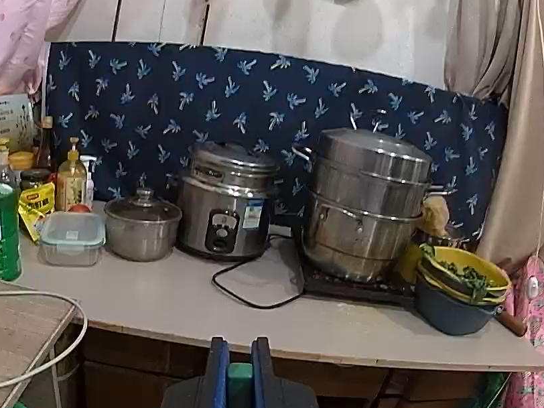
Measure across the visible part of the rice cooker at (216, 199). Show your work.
Actual span ≈ 22.8 cm
Opposite edges: (179, 193), (272, 210)
Span in pixels = √((272 - 179)² + (210 - 193)²) = 95 px
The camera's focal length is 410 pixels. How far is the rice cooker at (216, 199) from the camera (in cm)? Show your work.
Distance from the camera = focal length × actual span / span in pixels = 410 × 22.8 / 95 = 98.4 cm
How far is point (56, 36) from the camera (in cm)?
108.3
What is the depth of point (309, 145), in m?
1.163
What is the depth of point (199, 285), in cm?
88.9
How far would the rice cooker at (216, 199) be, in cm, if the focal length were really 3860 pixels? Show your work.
Distance from the camera = focal length × actual span / span in pixels = 3860 × 22.8 / 95 = 926.4 cm
